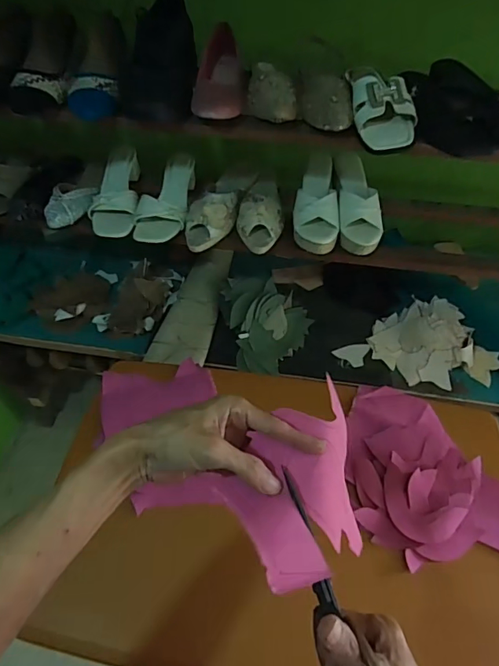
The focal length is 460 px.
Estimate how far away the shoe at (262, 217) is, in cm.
91.3
